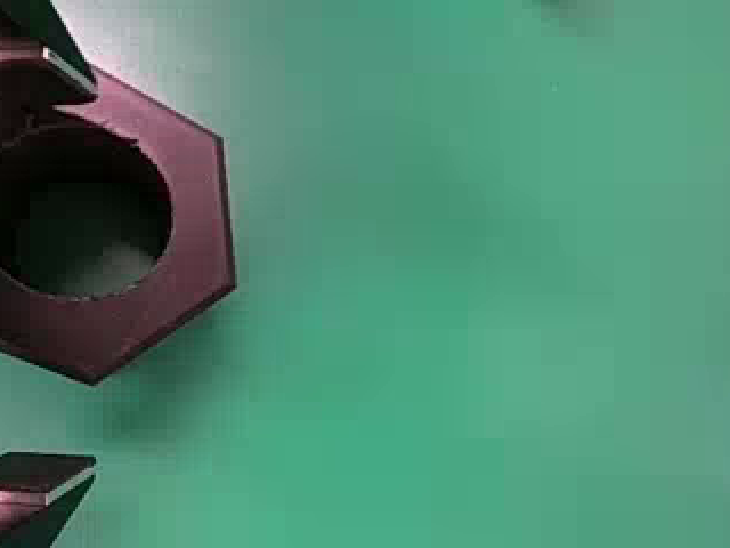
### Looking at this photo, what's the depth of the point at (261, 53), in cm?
Looks like 22.7 cm.

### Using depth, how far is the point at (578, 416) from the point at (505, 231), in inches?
Straight line: 4.4 in.

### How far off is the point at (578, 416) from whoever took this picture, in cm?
I'd say 28.4 cm.

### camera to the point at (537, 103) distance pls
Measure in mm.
Close to 302 mm.

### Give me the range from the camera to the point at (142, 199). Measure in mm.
Estimated at 189 mm.

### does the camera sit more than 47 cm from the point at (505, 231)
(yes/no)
No

